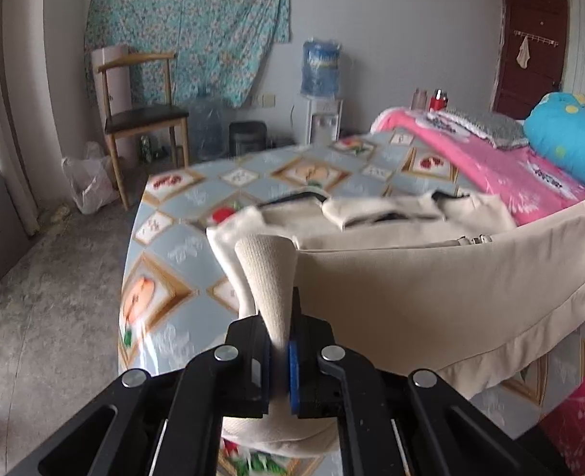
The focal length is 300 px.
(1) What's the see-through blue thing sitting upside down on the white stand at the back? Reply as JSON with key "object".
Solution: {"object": "water bottle"}
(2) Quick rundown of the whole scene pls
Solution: A black gripper is over a table with a patterned cover, and a pale cream garment is spread across it with one part lifted up. Behind it there's a room with a wooden chair, a water dispenser and a patterned curtain. A pink cloth is at the right.
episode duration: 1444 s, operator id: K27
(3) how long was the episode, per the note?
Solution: 1444 s
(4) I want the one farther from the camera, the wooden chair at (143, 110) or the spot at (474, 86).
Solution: The spot at (474, 86).
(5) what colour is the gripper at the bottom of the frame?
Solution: Black
